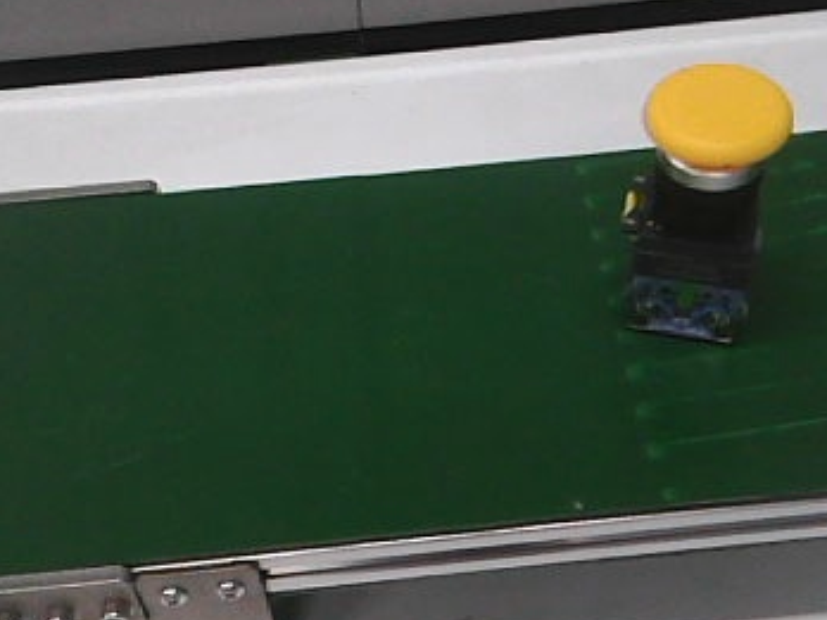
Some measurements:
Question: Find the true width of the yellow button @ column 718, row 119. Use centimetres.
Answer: Something like 3.8 centimetres.

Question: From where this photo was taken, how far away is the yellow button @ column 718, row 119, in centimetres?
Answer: I'd estimate 30.8 centimetres.

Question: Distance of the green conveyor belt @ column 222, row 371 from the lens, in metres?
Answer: Maybe 0.354 metres.

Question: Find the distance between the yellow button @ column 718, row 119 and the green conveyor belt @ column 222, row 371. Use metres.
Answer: About 0.160 metres apart.

